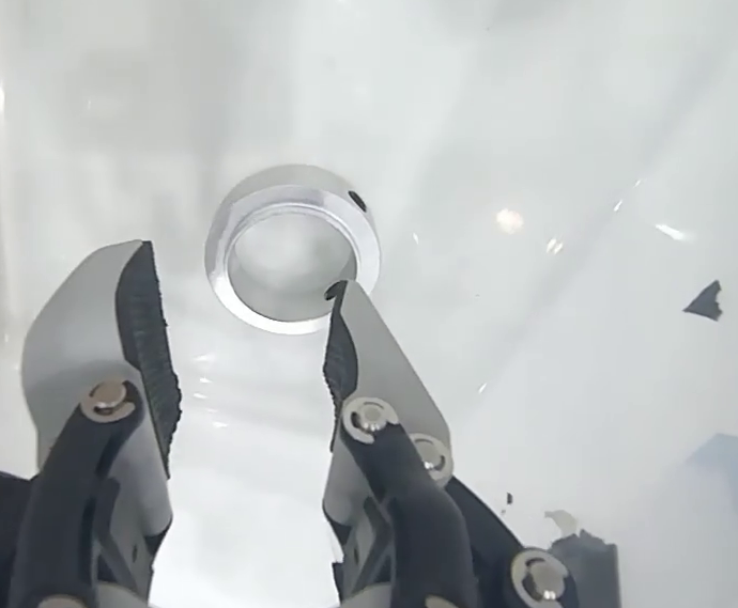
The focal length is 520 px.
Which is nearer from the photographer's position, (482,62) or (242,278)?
(482,62)

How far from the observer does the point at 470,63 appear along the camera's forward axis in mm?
133

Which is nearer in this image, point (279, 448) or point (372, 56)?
point (372, 56)

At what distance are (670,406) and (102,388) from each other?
124 millimetres

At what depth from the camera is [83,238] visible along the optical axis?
0.14 metres

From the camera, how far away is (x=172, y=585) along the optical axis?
272 mm

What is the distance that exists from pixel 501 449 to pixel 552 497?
30 mm

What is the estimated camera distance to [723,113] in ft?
0.49

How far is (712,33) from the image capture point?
0.14 metres

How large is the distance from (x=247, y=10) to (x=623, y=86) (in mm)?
96

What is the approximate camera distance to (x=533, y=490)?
16.3 cm

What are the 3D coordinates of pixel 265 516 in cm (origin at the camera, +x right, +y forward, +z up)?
(-4.8, 23.8, -10.1)

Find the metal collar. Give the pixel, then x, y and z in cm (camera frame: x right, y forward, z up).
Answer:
(293, 251), at (-2.3, 15.6, 1.6)

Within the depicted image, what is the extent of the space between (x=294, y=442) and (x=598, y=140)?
0.15m

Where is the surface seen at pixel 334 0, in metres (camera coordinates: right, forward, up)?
(-0.008, 0.119, 0.072)

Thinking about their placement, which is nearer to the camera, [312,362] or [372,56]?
[372,56]

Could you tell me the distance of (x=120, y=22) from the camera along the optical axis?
0.371 feet

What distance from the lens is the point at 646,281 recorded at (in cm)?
15.0
